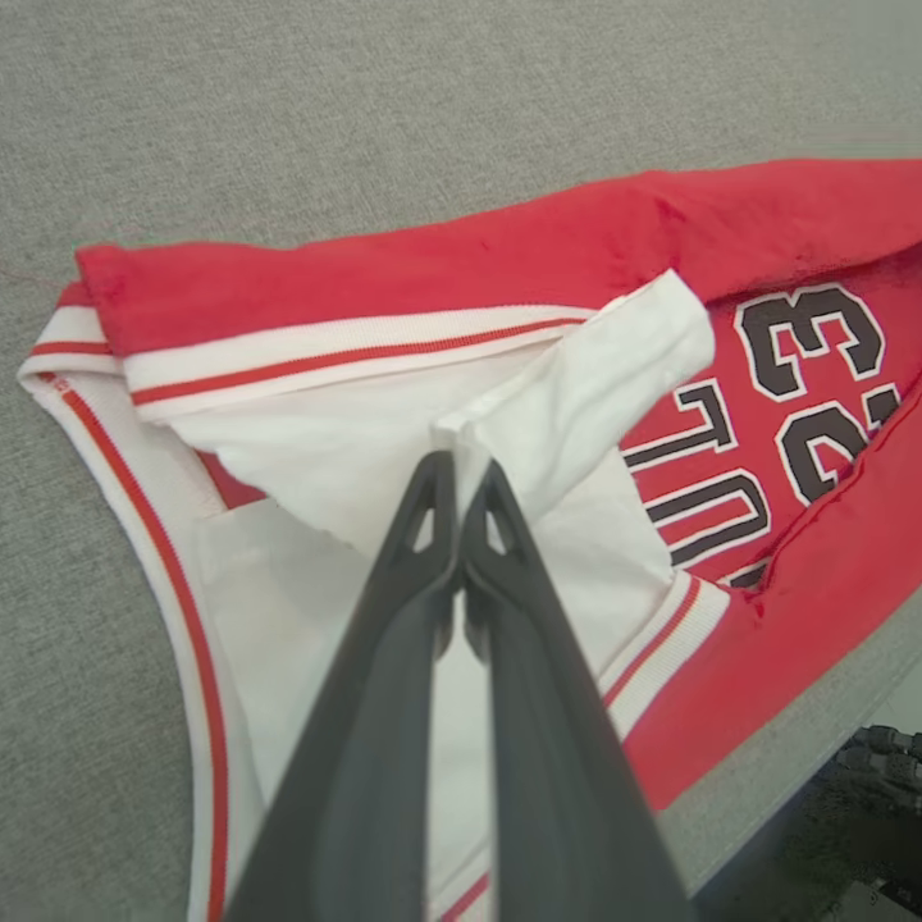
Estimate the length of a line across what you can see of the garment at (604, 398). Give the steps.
Real span: about 19.6 cm
Edge pixels: (554, 195), (698, 776)
Apparent span = sqrt((698 - 554)^2 + (776 - 195)^2) = 599 px
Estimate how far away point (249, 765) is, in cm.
15.3
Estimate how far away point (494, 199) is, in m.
0.225
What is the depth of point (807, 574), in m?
0.214
